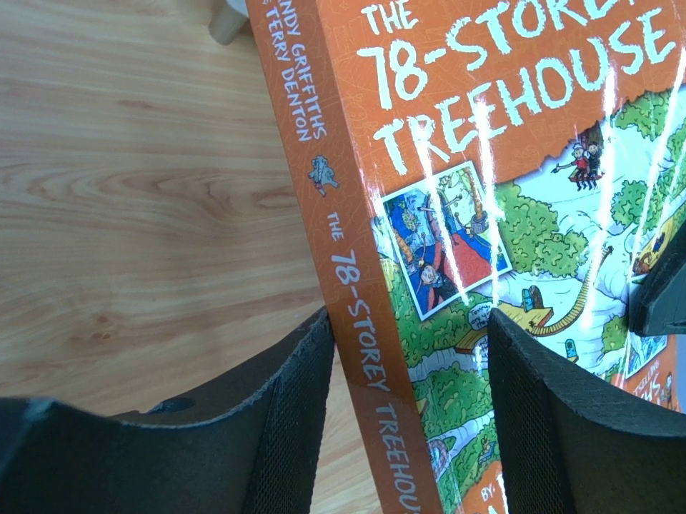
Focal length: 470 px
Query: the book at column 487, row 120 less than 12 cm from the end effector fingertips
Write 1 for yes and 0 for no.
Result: 1
